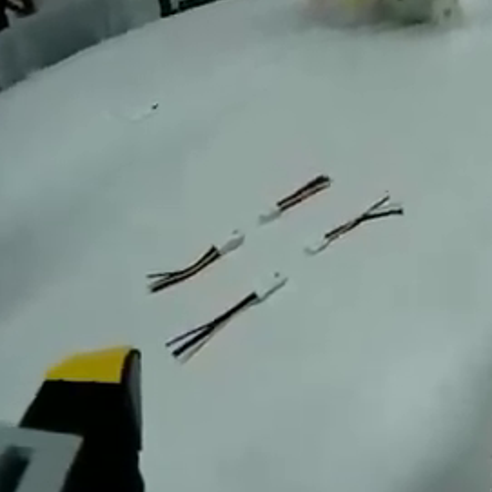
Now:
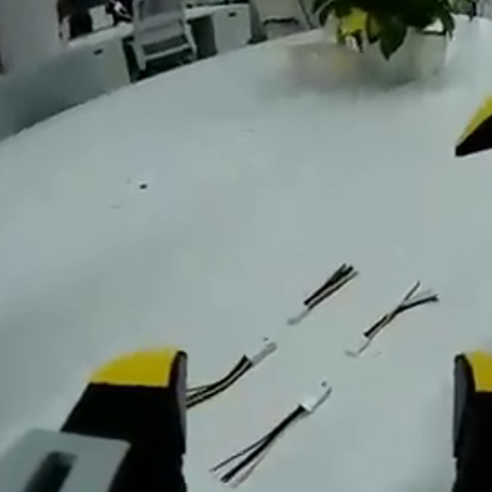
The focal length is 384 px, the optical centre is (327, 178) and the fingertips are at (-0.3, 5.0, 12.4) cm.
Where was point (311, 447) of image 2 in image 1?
[260, 331]
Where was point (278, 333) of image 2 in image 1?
[248, 228]
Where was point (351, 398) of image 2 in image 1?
[305, 290]
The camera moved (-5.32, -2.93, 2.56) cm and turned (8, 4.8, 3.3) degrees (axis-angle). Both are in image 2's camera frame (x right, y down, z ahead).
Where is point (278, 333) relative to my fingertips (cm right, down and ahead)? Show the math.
In image 1: (248, 228)
Lens distortion: significant, but it mostly cancels in the depth
Without the rotation = (248, 228) rotated by (-8, -4.8, -3.3) degrees = (216, 291)
Shift in x = 216 - 278 = -62 px
Pixels from centre = 216 - 327 = -111 px
Depth = (focal length * move right - pixels from centre * move ahead) / shift = (384 * (-5.32) - (-111) * 2.56) / (-62) = (-2042.88 - (-284.16)) / (-62) = -1758.72 / (-62) = 28.4 cm
Right of the camera ≈ -3.8 cm
Down from the camera ≈ 12.2 cm
From the fingertips = (right, down, depth) - fingertips = (-3.8, 12.2, 28.4) - (-0.3, 5.0, 12.4) = (-3.5, 7.2, 16.0) cm
Would closing now pinch that exact spot? no
